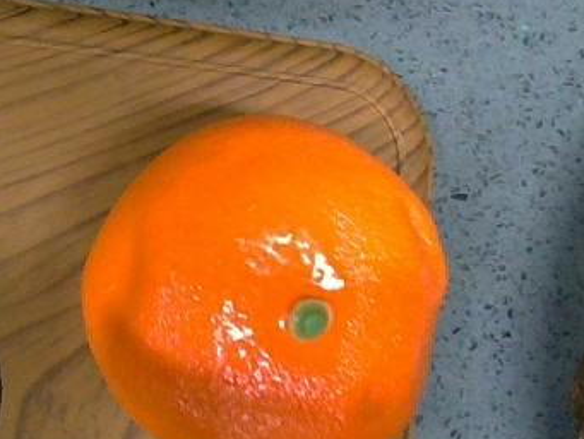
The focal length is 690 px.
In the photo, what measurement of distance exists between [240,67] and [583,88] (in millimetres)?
113

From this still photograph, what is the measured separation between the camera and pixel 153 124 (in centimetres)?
17.1

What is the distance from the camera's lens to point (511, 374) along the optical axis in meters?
0.207

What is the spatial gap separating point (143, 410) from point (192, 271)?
2.9cm

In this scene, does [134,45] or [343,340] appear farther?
[134,45]

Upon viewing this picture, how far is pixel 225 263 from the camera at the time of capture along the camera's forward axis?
11.9cm

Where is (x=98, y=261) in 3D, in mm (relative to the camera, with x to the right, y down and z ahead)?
(-38, 8, 130)

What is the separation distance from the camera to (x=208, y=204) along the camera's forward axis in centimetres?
12.3

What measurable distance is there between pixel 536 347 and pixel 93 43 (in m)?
0.153

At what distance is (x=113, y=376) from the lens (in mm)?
127

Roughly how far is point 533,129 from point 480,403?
0.084 meters

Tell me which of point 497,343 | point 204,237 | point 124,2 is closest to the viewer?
point 204,237

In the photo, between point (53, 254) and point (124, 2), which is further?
point (124, 2)

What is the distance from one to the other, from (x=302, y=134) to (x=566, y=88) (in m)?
0.123

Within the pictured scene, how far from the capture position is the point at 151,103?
17.1 centimetres

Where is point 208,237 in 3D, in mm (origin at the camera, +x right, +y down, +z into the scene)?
(-15, 3, 120)

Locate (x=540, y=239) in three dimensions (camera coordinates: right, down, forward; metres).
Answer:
(0.074, 0.006, 0.215)

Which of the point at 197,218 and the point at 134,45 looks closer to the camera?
the point at 197,218

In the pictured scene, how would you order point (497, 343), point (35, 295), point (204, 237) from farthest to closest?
1. point (497, 343)
2. point (35, 295)
3. point (204, 237)

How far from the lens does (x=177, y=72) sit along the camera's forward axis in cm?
17.3

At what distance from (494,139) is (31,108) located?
13.4 centimetres

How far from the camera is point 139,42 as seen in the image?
6.73 inches

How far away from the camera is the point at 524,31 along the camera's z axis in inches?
8.68
